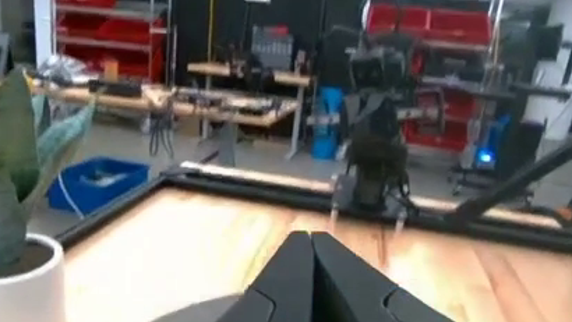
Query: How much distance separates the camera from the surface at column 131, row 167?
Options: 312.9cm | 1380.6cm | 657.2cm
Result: 312.9cm
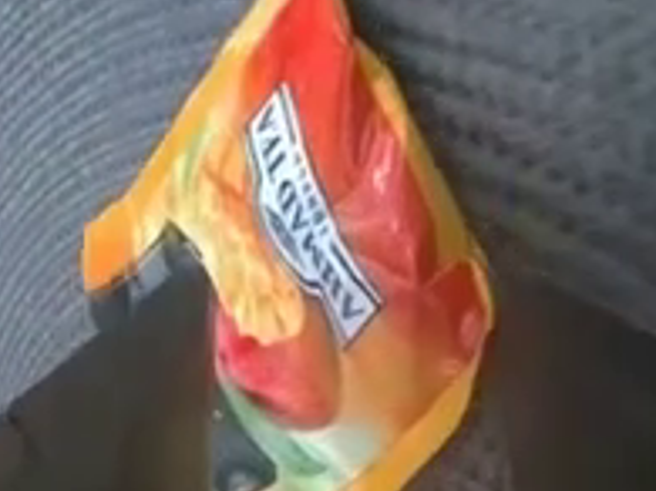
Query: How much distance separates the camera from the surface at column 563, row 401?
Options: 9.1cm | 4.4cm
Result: 9.1cm
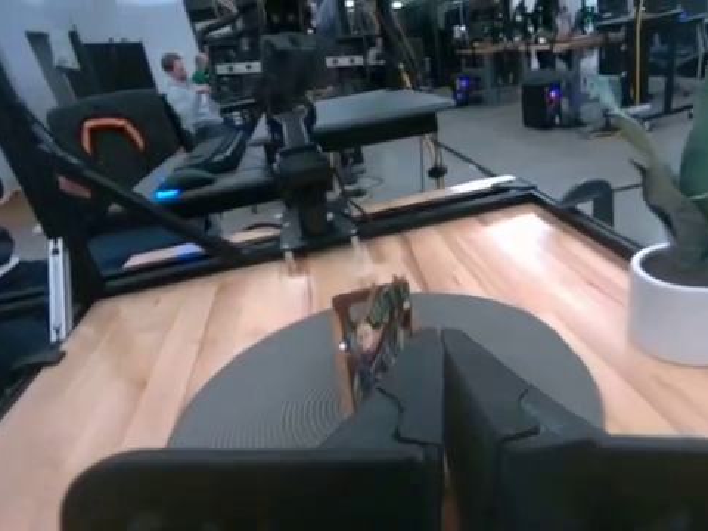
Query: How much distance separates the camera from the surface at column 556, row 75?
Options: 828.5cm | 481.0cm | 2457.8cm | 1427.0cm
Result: 481.0cm
